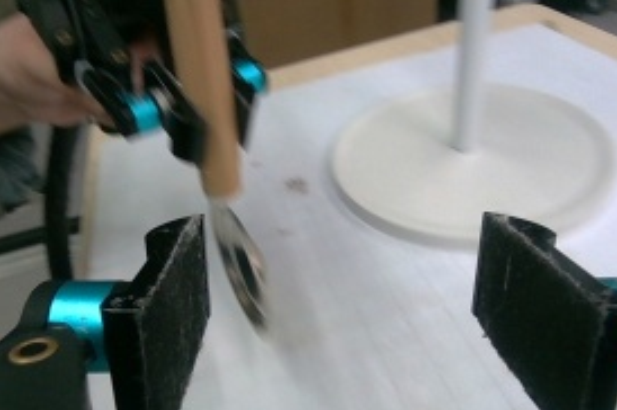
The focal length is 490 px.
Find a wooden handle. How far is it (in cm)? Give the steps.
Pixel: (188, 28)
Edge pixels: (181, 82), (228, 75)
Apparent span = √((228 − 181)² + (82 − 75)²) = 48 px
Physical span ≈ 1.7 cm
Depth = focal length × physical span / apparent span = 490 × 1.7 / 48 = 17.4 cm
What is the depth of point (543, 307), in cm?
8.1
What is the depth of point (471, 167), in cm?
36.1
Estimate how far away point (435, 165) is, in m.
0.37
